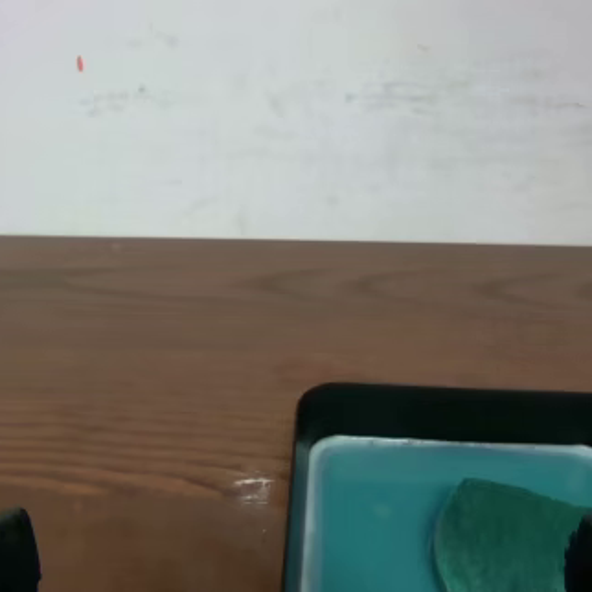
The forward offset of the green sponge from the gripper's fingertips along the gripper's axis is 14 centimeters.
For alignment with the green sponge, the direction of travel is right.
